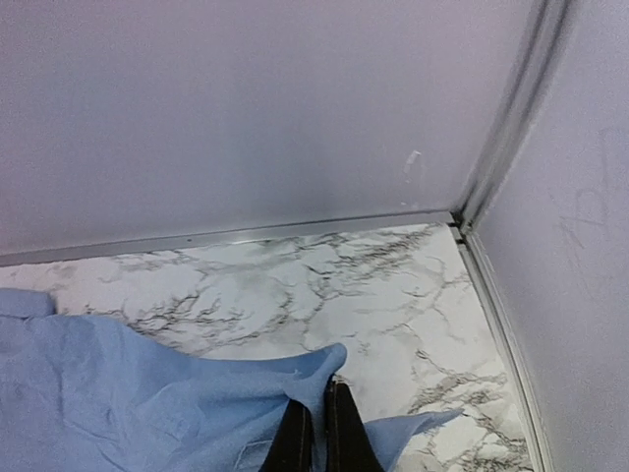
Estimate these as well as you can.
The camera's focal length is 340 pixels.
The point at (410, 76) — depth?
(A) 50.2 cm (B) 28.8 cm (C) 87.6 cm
(B) 28.8 cm
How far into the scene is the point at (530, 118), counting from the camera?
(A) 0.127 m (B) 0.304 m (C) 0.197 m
(B) 0.304 m
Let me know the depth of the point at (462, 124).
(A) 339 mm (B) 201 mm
(A) 339 mm
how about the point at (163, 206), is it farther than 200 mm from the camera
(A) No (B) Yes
(B) Yes
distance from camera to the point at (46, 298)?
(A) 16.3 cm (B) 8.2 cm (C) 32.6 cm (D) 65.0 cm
(C) 32.6 cm
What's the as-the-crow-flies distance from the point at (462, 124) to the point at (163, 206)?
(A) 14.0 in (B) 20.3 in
(A) 14.0 in
